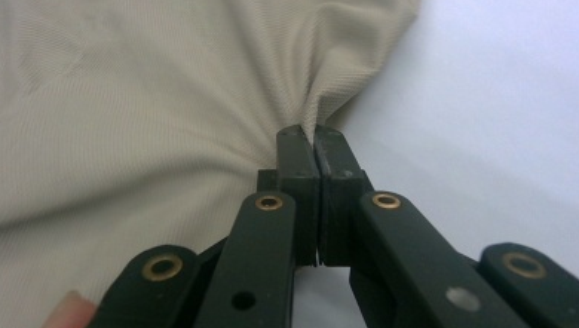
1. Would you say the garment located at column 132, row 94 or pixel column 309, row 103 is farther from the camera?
It's the garment located at column 132, row 94.
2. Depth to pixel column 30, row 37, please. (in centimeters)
I'd estimate 19.5 centimeters.
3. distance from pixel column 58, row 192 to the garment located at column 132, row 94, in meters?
Just about 0.062 meters.
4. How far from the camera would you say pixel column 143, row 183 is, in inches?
6.2 inches or so.
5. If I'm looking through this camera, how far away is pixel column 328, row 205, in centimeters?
Maybe 8.4 centimeters.
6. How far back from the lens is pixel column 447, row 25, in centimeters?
15.4 centimeters.
